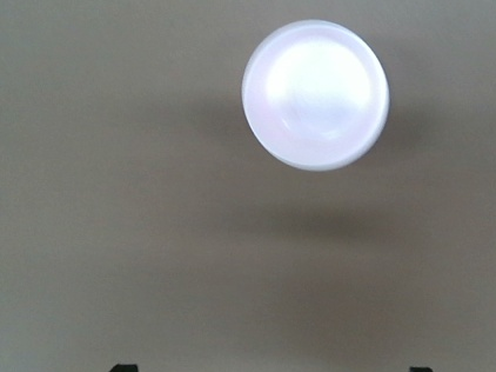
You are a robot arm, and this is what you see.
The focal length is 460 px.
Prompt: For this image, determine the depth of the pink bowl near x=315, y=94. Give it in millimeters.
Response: 417

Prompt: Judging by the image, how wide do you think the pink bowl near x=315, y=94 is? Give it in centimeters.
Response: 12.0

